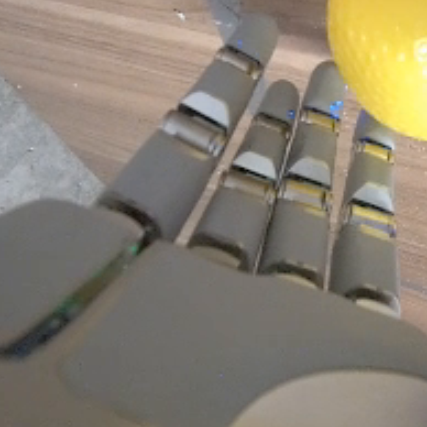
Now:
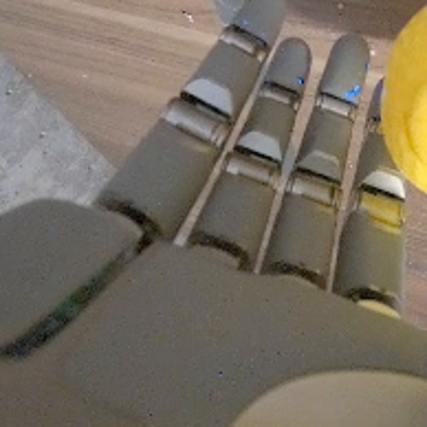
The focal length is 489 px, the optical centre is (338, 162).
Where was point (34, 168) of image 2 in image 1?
[20, 183]
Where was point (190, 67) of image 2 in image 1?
[184, 72]
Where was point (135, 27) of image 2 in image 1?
[126, 29]
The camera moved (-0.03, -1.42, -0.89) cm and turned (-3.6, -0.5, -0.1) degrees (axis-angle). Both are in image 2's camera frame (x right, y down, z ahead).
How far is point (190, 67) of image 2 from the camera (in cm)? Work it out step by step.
Match in image 1: (184, 72)
Lens distortion: small, but non-square pixels can throw off triangulation
Estimated depth ≈ 28.3 cm
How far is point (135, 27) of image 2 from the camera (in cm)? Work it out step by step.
Match in image 1: (126, 29)
Lens distortion: small, but non-square pixels can throw off triangulation
Estimated depth ≈ 26.8 cm
